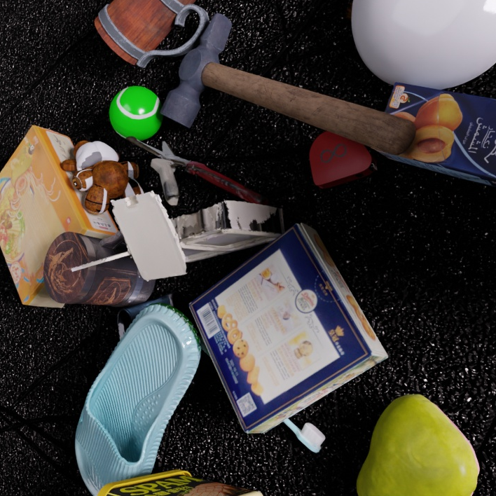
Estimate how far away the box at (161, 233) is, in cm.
62.4
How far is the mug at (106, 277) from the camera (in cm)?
74.2
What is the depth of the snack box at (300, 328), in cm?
60.3
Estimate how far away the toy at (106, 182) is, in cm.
80.0
